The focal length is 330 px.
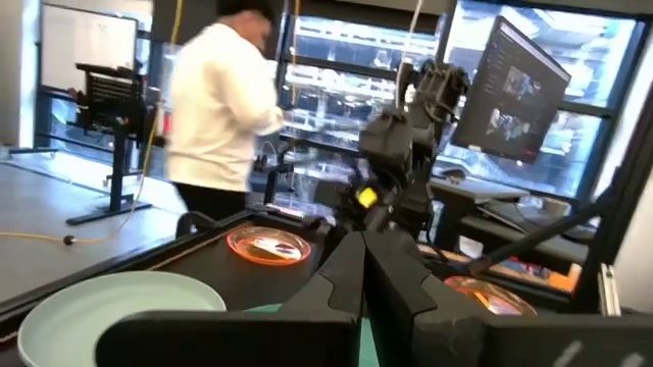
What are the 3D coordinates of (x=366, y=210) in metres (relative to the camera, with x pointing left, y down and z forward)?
(-0.046, 0.029, 0.409)

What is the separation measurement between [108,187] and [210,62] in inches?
115.52

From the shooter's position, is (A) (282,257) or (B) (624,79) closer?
(A) (282,257)

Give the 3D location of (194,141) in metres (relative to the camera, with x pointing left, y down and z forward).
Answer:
(0.492, -0.166, 1.198)

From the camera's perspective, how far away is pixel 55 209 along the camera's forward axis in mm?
2793

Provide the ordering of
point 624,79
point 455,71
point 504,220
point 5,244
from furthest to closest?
point 624,79
point 5,244
point 504,220
point 455,71

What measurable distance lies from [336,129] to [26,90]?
11.168ft

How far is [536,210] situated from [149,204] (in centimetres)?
335.6

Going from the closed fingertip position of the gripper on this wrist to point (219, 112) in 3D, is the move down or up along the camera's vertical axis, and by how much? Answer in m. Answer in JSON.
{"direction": "up", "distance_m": 0.286}

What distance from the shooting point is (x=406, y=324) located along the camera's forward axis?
0.207ft

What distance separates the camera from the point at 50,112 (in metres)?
3.687

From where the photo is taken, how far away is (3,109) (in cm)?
355.6

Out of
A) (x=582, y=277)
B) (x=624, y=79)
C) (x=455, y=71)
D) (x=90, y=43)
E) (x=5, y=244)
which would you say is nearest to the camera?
(x=455, y=71)

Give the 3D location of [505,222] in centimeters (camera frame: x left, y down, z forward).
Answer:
(-54.6, 11.2, 101.9)

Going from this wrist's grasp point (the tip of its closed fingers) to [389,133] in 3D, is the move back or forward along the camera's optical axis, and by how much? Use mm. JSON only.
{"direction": "forward", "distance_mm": 284}

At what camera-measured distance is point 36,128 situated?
373.8 cm

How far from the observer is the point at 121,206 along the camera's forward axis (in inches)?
121.65

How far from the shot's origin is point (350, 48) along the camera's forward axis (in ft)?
10.522

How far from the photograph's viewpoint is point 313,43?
3.255 m

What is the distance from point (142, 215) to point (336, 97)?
2.162 m

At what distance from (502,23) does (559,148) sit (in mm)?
2774

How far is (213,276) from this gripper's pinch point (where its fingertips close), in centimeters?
46.5

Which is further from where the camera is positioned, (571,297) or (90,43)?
(90,43)

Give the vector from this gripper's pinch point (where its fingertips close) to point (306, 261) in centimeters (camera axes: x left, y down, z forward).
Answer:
(5.4, 12.5, 52.7)

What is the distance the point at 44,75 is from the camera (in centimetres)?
358.1

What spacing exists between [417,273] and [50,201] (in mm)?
3807

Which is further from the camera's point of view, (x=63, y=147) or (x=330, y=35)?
(x=63, y=147)
